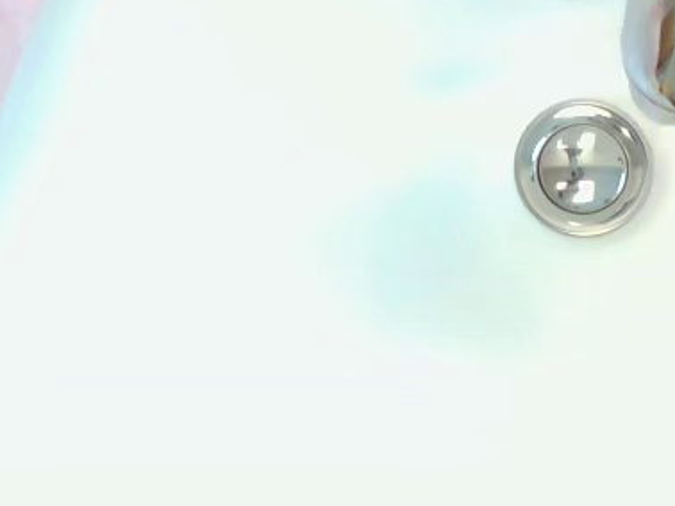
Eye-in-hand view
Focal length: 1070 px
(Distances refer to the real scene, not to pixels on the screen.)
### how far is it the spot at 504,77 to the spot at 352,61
64 mm

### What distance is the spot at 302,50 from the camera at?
453 mm

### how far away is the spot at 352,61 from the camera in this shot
451 mm

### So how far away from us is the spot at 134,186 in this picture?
457 mm

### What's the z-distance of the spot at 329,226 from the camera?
447 mm

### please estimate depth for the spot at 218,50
457 mm

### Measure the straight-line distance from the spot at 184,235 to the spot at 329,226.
61 mm

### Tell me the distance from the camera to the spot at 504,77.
443 mm

